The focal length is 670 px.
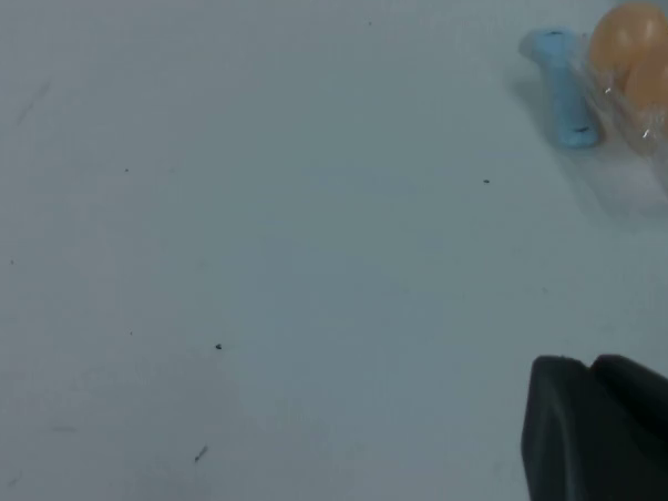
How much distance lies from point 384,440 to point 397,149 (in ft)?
0.69

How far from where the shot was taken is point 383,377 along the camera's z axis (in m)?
0.28

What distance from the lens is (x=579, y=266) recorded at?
1.057ft

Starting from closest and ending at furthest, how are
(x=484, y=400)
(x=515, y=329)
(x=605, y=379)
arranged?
(x=605, y=379) < (x=484, y=400) < (x=515, y=329)

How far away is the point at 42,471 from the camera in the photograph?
0.863 feet

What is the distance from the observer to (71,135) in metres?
0.47

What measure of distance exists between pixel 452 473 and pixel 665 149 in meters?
0.23

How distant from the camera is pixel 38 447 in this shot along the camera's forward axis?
0.27 m

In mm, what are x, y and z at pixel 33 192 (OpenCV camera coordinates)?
(-187, -36, 422)

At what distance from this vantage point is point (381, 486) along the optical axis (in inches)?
9.62

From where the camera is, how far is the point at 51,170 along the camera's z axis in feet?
1.45

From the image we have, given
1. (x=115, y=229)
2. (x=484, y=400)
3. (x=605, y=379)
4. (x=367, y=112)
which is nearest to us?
(x=605, y=379)

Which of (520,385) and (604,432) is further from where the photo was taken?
(520,385)

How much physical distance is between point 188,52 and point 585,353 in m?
0.41

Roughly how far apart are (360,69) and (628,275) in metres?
0.27

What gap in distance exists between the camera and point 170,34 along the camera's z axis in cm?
59.7

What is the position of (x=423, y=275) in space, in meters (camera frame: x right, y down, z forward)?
(0.044, 0.012, 0.328)

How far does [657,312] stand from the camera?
0.30m

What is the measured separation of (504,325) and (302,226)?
0.408 feet

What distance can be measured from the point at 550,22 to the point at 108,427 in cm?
44.5

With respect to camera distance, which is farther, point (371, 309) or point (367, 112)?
point (367, 112)

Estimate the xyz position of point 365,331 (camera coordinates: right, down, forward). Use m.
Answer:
(0.014, 0.037, 0.303)

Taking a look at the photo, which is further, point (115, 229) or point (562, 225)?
point (115, 229)
